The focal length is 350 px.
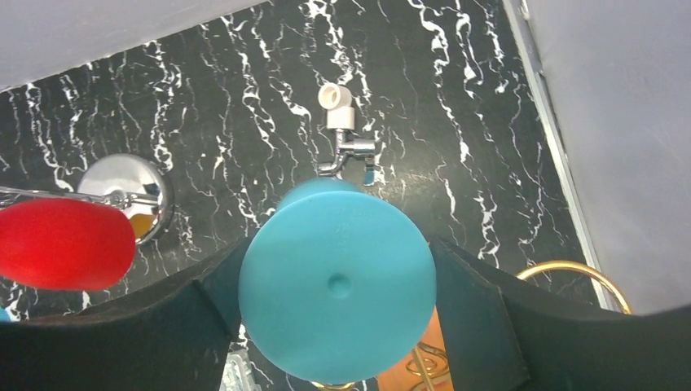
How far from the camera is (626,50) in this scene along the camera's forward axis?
13.36 inches

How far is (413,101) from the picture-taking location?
49.7cm

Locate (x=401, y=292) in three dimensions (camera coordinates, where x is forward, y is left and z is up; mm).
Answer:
(129, -20, -34)

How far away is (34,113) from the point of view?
0.555m

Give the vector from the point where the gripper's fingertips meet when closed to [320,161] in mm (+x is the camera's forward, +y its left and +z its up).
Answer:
(358, 35, 73)

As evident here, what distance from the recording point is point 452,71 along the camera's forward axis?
49.3 centimetres

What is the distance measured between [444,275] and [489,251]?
1.292 ft

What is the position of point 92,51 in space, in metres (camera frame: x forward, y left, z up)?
(0.532, 0.386, 0.225)

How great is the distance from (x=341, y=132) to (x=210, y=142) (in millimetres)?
200

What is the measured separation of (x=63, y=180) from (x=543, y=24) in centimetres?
74.1

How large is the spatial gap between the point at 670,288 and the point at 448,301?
0.401 metres

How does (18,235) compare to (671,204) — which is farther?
(671,204)

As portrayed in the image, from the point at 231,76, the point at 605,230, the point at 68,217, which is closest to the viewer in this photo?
the point at 68,217

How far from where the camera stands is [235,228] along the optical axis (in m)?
0.518

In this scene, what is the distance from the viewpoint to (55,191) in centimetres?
53.1

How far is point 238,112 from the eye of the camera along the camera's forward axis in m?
0.522

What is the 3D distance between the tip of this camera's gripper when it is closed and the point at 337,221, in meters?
0.026

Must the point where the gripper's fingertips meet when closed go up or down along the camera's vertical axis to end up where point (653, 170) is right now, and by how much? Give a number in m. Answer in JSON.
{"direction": "up", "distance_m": 0.047}

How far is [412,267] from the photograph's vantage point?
0.130 metres

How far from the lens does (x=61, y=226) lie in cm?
28.0

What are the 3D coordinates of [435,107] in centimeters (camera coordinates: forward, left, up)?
(49.4, -12.5, 12.9)

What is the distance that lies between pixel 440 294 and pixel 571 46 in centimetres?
43.9

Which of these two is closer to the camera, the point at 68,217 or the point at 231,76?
the point at 68,217

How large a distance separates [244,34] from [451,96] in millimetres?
316

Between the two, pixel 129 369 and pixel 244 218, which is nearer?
pixel 129 369

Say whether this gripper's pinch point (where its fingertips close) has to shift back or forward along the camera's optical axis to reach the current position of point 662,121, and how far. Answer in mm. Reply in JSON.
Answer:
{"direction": "forward", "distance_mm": 169}

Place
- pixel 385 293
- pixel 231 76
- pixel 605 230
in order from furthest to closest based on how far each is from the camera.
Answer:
pixel 231 76, pixel 605 230, pixel 385 293
